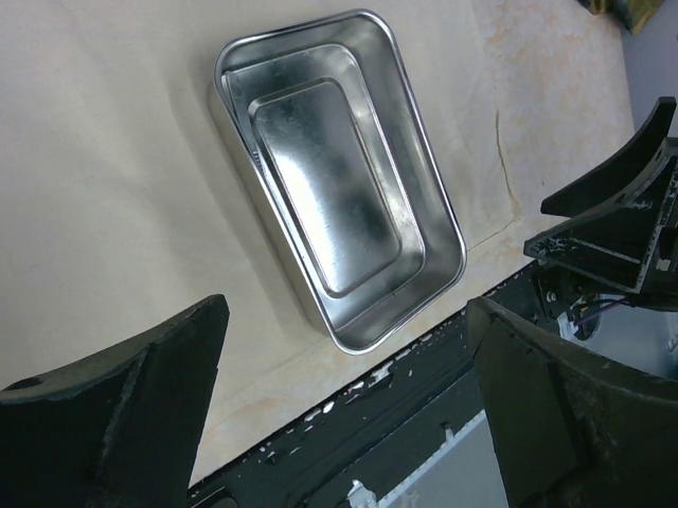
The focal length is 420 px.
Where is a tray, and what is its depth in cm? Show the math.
Pixel: (314, 108)
Endpoints: (287, 28), (390, 333)
Span in the image = √((390 - 287)² + (333 - 28)²) = 322 px
Real span ≈ 23.8 cm
Depth = focal length × real span / span in the image = 420 × 23.8 / 322 = 31.0 cm
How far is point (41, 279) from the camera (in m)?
0.241
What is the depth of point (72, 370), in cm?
8.4
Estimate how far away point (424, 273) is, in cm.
39.7
